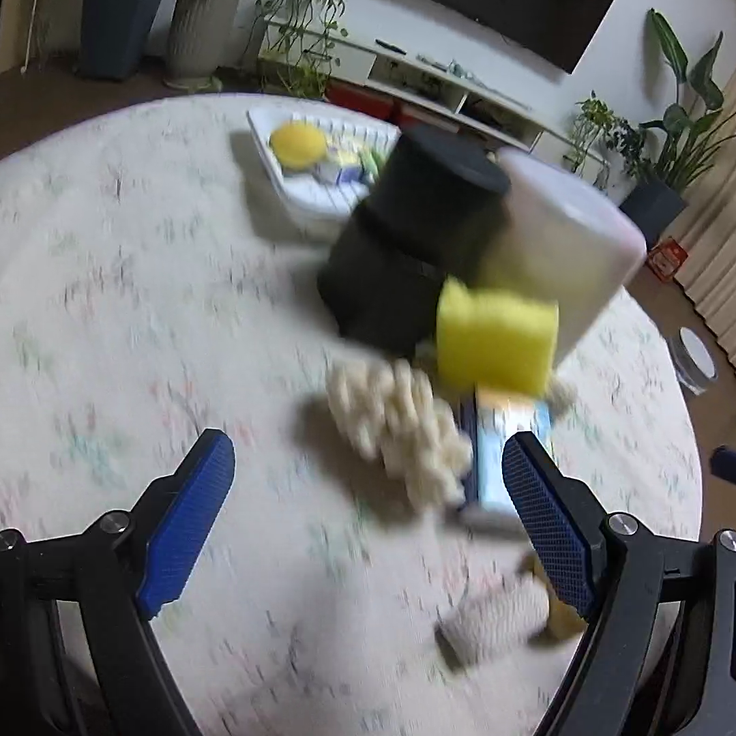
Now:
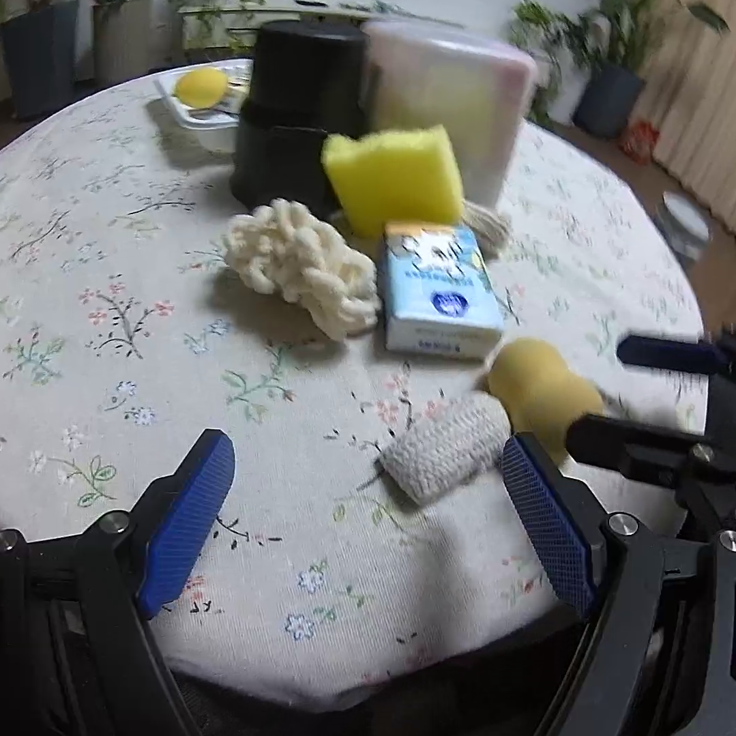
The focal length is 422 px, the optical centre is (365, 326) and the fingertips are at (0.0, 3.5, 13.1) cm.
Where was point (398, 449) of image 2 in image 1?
[454, 616]
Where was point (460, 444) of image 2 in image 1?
[505, 619]
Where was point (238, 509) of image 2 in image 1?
[312, 657]
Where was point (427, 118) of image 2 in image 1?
[540, 283]
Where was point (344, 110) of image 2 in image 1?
[465, 253]
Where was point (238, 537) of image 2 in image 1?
[310, 684]
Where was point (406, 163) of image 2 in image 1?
[517, 337]
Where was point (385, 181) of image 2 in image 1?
[490, 346]
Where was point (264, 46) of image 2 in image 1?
[401, 156]
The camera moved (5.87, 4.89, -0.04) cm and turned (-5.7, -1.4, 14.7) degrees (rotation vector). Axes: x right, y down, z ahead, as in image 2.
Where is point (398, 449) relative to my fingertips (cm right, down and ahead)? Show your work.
In image 1: (454, 616)
Lens distortion: too large to triangulate
Estimated depth ≈ 14.5 cm
Right of the camera ≈ 1.2 cm
Down from the camera ≈ 4.4 cm
Offset = (right, down, depth) - fingertips = (1.2, 4.4, 14.5) - (0.0, 3.5, 13.1) = (1.2, 0.9, 1.4) cm
If I closed now, would that point be between the fingertips? maybe
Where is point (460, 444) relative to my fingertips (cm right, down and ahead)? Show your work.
In image 1: (505, 619)
Lens distortion: too large to triangulate
Estimated depth ≈ 14.3 cm
Right of the camera ≈ 3.3 cm
Down from the camera ≈ 4.2 cm
Offset = (right, down, depth) - fingertips = (3.3, 4.2, 14.3) - (0.0, 3.5, 13.1) = (3.3, 0.7, 1.2) cm
If I closed now, would that point be between the fingertips? maybe
